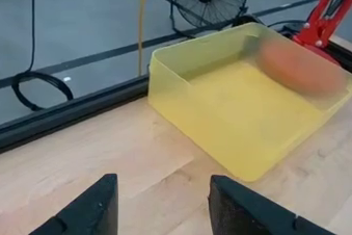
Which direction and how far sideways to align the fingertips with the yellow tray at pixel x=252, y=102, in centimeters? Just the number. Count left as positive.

-16.6

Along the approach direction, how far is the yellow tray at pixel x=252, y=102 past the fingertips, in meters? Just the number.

0.375

